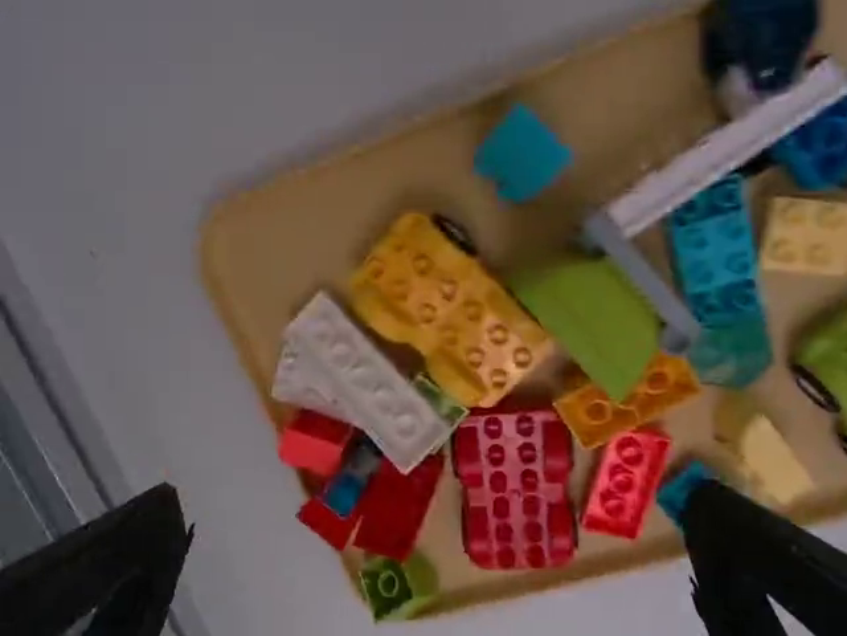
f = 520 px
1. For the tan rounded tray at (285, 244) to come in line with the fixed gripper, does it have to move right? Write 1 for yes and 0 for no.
1
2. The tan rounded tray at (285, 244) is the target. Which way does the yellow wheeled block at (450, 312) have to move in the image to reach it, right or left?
left
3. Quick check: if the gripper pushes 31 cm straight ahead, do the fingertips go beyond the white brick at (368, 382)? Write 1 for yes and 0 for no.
1
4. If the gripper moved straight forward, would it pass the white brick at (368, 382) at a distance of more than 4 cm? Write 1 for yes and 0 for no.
1
